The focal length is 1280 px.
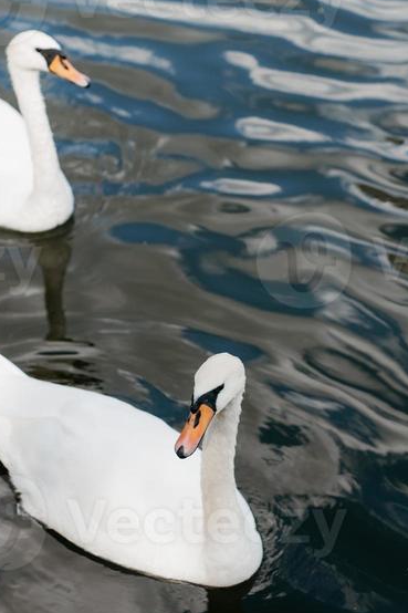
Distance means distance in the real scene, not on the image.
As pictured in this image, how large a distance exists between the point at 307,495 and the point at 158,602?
984 mm

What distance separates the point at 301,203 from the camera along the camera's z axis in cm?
893

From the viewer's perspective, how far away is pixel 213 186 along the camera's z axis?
9107 mm

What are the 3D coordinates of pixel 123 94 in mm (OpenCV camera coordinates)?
(-646, -1694, 10215)

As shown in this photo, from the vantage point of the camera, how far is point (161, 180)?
9131 millimetres

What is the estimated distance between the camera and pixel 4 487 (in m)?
6.29

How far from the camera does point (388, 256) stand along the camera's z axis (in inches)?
328

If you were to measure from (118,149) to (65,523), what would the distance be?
4260 mm

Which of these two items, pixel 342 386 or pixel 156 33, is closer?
pixel 342 386

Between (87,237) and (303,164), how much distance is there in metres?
1.83

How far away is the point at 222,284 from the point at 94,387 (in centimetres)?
141

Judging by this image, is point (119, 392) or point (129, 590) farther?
point (119, 392)

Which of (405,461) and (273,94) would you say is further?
(273,94)

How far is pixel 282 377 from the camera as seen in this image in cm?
712

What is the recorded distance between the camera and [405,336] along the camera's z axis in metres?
7.53

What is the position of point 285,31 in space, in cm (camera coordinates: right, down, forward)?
(73, -244, 1134)

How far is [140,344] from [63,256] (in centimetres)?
131

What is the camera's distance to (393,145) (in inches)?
380

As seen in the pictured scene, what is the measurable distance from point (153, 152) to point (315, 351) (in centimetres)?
272

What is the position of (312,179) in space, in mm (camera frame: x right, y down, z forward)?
(780, -911, 9198)

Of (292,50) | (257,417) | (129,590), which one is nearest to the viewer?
(129,590)

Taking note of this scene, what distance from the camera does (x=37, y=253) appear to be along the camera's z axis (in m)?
8.38

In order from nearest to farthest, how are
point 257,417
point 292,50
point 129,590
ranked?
1. point 129,590
2. point 257,417
3. point 292,50
